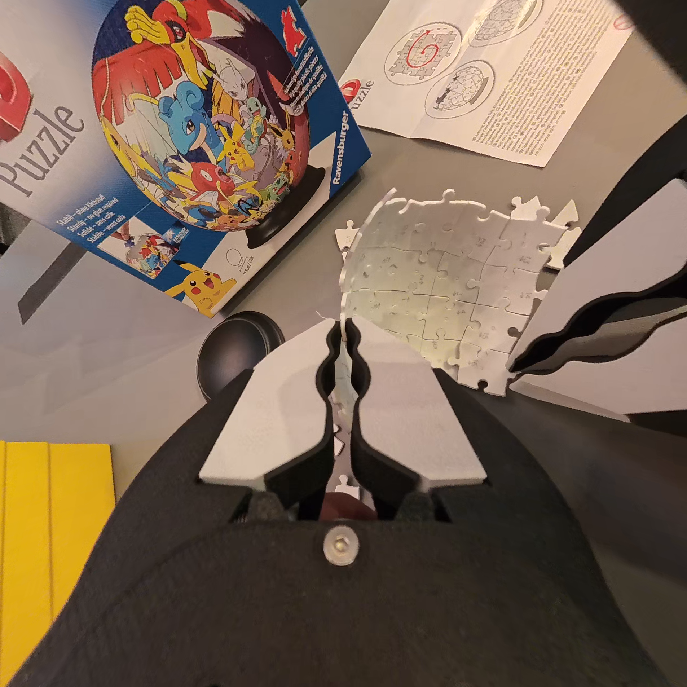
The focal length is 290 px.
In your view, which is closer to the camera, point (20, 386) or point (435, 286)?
point (435, 286)

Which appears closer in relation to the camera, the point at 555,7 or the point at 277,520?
the point at 277,520

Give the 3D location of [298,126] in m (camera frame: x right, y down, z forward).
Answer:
(-0.030, -0.146, 0.196)

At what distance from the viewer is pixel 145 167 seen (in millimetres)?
174

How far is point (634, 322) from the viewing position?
15.7 centimetres

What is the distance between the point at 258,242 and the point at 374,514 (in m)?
0.213

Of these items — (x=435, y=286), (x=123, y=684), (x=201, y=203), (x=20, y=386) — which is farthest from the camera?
(x=20, y=386)

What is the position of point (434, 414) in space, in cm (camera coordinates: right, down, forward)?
(2.5, 1.9, 7.8)

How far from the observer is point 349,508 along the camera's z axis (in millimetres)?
188

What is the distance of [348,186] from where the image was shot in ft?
0.818

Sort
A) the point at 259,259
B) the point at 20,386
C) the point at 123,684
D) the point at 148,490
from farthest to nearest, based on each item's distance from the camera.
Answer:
the point at 20,386, the point at 259,259, the point at 148,490, the point at 123,684

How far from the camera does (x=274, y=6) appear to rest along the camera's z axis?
0.513ft

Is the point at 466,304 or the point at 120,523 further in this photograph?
the point at 466,304

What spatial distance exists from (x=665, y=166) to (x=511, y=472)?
101 millimetres

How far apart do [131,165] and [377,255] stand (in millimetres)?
154

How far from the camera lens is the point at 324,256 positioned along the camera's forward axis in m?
0.242

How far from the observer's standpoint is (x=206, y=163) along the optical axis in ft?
0.611

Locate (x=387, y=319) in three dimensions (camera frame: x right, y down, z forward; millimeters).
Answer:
(27, -15, 179)

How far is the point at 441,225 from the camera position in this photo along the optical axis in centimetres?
15.4

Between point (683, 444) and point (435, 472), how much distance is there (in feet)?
0.536

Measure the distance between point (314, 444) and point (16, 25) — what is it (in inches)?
8.58

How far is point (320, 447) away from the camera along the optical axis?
0.228 ft

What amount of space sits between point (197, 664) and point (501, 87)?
32.0 centimetres
